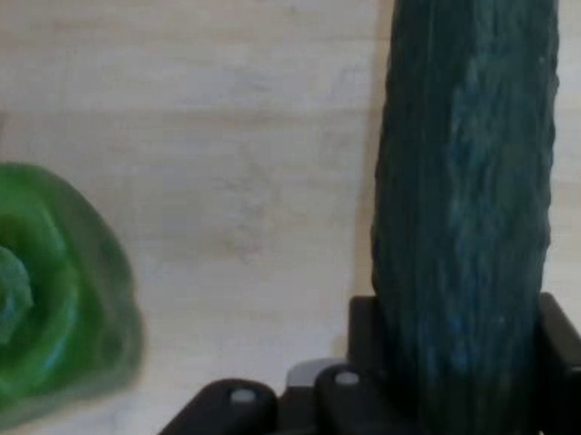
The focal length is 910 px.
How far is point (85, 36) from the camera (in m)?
0.33
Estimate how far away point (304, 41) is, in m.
0.31
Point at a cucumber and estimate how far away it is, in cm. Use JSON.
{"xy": [461, 231], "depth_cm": 15.6}
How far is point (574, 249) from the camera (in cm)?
27.9
